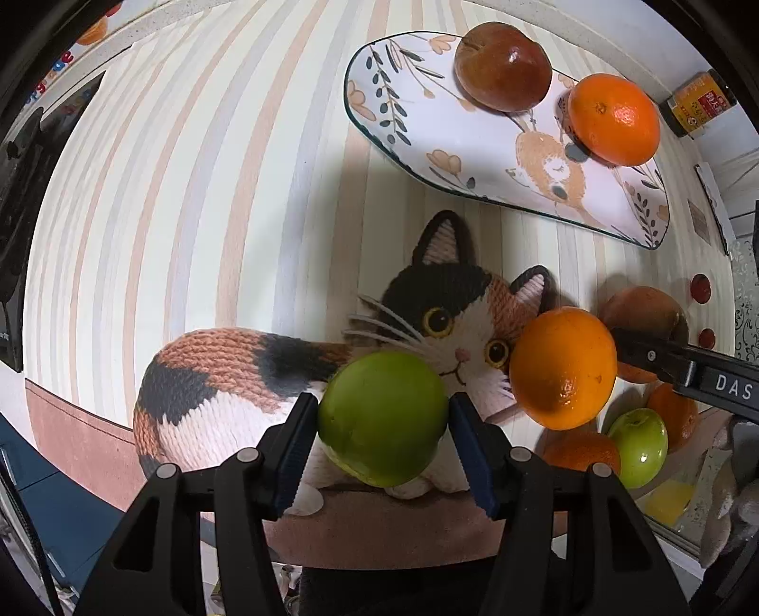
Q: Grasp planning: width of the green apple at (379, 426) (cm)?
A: 4.8 cm, roughly.
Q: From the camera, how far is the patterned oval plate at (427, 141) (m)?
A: It's about 0.148 m away.
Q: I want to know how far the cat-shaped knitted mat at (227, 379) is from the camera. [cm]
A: It's roughly 14.3 cm from the lens.
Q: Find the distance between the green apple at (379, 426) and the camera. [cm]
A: The depth is 9.5 cm.
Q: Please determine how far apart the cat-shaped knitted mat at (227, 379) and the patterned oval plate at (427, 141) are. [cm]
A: About 17.8 cm apart.
